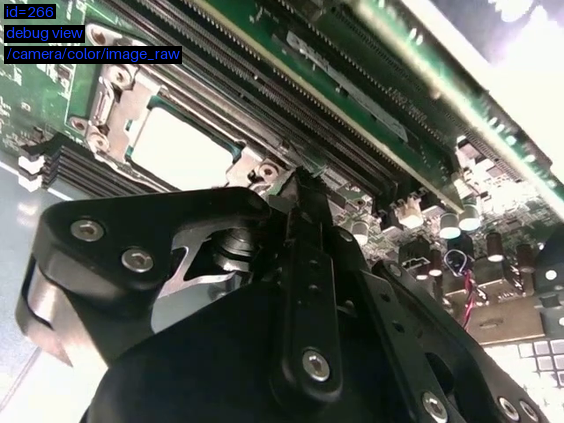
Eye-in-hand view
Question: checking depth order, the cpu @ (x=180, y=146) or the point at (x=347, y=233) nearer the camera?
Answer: The point at (x=347, y=233)

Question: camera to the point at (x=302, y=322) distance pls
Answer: 0.070 m

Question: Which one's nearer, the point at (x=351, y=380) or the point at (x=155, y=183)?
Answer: The point at (x=351, y=380)

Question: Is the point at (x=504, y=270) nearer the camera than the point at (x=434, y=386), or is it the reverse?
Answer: The point at (x=434, y=386)

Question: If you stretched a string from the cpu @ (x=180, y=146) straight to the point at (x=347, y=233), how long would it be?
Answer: 0.081 m

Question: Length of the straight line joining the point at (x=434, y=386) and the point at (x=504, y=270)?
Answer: 0.118 m

